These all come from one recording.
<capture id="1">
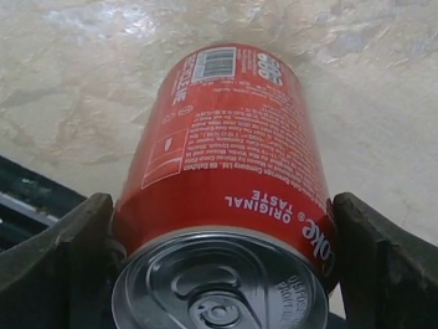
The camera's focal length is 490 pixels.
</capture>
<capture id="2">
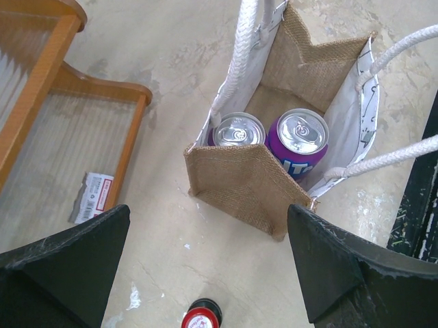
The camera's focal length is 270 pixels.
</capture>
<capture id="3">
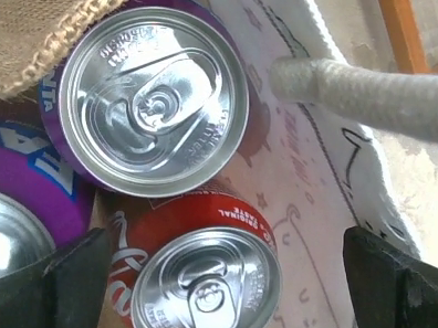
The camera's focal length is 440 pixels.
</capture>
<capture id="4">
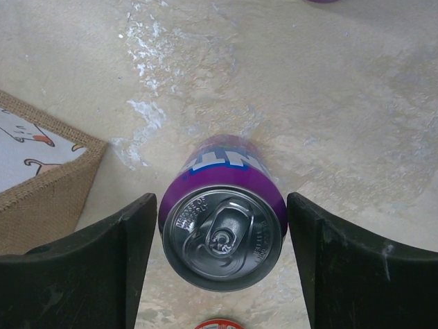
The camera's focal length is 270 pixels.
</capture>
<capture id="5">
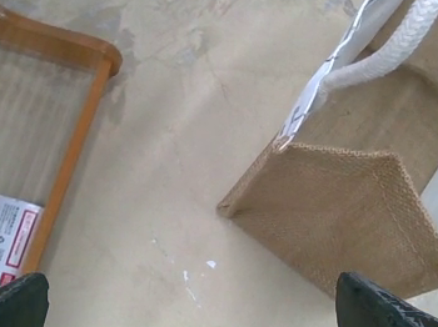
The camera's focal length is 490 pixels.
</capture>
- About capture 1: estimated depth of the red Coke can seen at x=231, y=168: 125 mm
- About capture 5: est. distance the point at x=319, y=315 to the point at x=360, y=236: 94 mm
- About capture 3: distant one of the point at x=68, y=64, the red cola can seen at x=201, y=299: the red cola can seen at x=201, y=299
